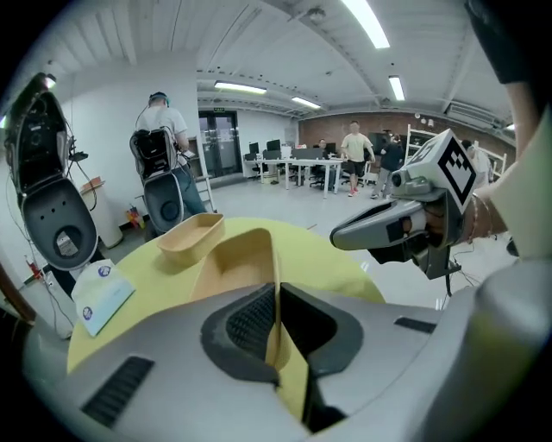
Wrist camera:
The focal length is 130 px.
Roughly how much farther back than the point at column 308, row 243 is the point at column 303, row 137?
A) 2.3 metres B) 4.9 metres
B
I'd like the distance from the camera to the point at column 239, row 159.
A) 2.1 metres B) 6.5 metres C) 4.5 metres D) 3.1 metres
C
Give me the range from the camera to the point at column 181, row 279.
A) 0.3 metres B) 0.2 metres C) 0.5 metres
B
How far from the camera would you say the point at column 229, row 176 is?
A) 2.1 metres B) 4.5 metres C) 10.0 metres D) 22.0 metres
B
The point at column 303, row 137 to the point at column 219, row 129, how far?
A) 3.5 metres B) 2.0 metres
A
